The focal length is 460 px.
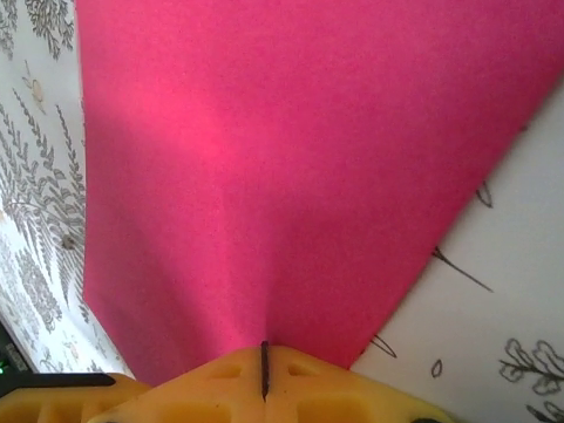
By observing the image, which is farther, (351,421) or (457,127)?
(351,421)

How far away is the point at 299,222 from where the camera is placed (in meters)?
0.074

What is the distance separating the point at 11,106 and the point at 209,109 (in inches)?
5.29

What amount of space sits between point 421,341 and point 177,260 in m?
0.064

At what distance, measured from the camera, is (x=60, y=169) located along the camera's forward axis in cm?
15.4

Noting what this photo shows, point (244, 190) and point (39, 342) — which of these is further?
point (39, 342)

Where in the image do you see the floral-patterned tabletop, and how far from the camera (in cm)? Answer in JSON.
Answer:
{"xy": [538, 300], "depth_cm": 5.2}

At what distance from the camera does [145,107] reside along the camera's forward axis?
97 mm

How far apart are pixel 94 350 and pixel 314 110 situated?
0.180m

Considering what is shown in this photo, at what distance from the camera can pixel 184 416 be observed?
0.233 ft

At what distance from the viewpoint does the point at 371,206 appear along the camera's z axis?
0.063 meters

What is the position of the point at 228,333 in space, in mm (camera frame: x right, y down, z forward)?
(-12, 27, 103)

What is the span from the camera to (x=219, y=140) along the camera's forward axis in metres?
0.082

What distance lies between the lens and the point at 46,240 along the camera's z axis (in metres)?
0.202

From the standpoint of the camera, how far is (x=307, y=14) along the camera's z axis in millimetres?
60

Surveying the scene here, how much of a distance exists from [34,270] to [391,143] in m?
0.239

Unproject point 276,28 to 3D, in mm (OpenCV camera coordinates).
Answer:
(-1, -26, 64)
